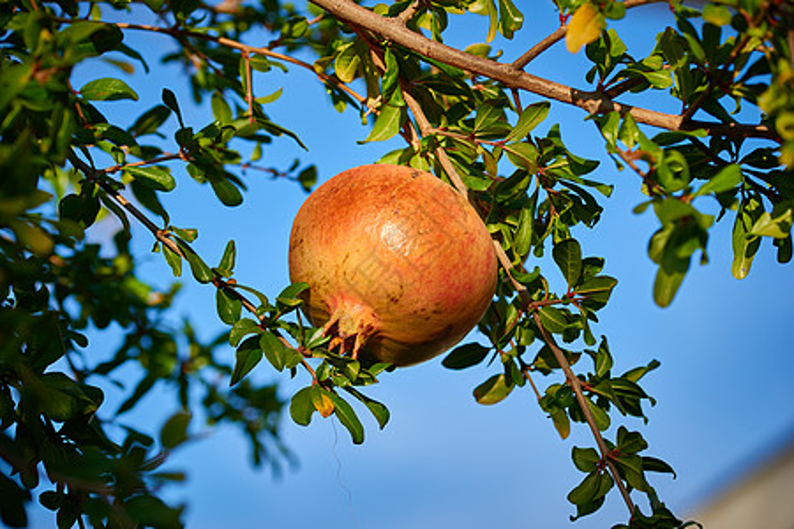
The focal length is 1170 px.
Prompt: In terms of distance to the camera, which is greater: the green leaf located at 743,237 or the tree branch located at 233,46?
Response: tree branch

